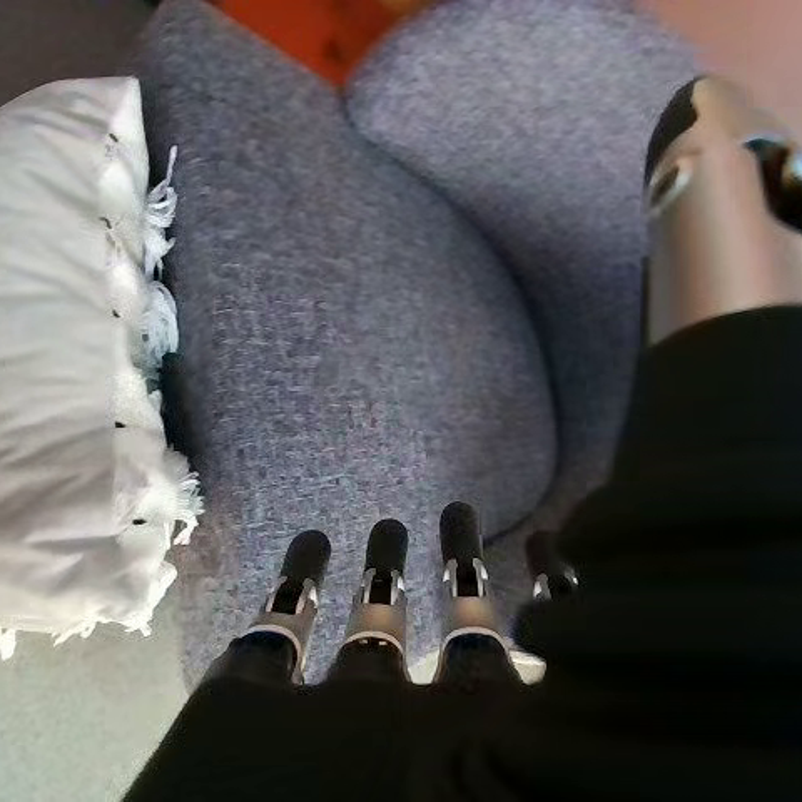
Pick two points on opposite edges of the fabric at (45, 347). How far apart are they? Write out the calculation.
Actual size: about 37.9 cm
Opposite edges: (45, 86), (45, 630)
Apparent size = 630 - 86 = 544 px
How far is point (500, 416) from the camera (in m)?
0.66
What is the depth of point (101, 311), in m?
0.36
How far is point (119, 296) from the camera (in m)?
0.37
